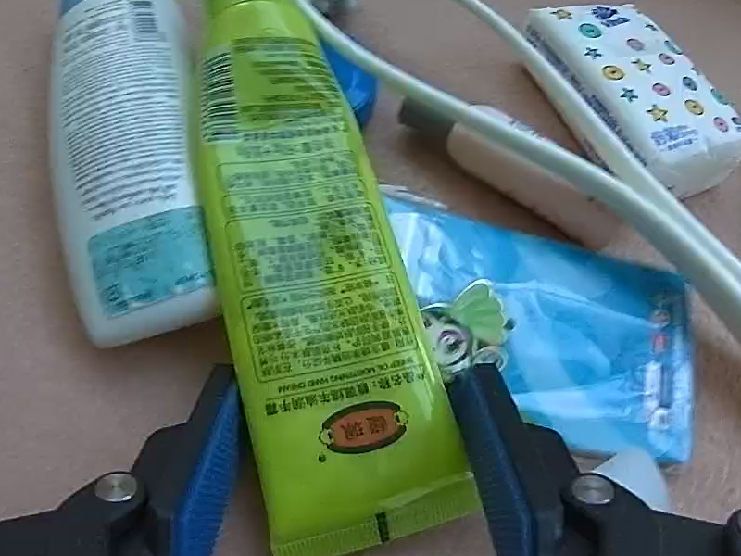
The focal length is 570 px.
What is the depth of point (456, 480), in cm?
10.6
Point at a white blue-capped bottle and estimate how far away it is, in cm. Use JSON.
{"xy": [128, 145], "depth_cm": 13.3}
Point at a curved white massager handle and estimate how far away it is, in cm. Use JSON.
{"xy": [708, 256], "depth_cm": 12.8}
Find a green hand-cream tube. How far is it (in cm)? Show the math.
Position in the image: (311, 221)
Opposite edges: (215, 282), (390, 229)
Apparent size = sqrt((390 - 215)**2 + (282 - 229)**2) = 183 px
True size ~ 3.9 cm
Depth = focal length * true size / apparent size = 570 * 3.9 / 183 = 12.1 cm
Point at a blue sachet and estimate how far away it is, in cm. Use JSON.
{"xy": [562, 331], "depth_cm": 13.5}
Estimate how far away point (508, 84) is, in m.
0.19
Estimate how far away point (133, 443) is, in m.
0.12
